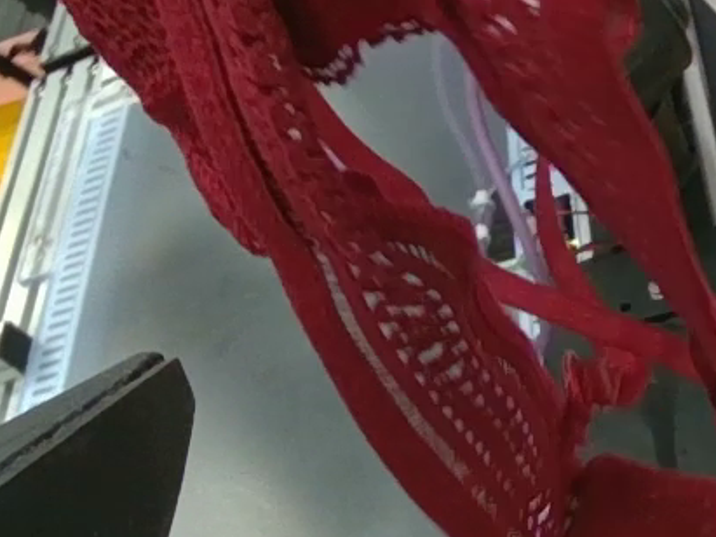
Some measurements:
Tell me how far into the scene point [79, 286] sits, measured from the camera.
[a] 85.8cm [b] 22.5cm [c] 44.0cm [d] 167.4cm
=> [a]
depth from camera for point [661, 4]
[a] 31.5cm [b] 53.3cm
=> [b]
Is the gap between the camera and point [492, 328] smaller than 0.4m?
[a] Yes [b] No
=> [a]
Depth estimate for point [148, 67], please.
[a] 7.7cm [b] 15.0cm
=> [b]
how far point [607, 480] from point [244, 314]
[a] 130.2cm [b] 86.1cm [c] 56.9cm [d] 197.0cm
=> [c]
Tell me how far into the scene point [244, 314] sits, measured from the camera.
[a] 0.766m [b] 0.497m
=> [a]
